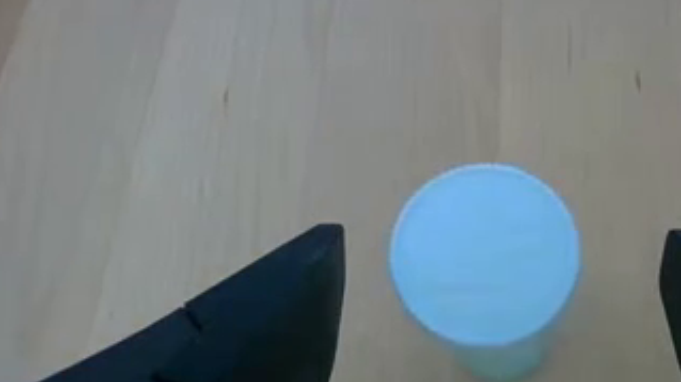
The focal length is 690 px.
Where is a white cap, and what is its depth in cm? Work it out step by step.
Location: (483, 240)
Endpoints: (391, 255), (577, 255)
Apparent size = 577 - 391 = 186 px
Real size ≈ 2.5 cm
Distance = focal length · real size / apparent size = 690 · 2.5 / 186 = 9.3 cm
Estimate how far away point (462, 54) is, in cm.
17.9
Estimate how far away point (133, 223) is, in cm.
16.9
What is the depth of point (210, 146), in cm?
17.6
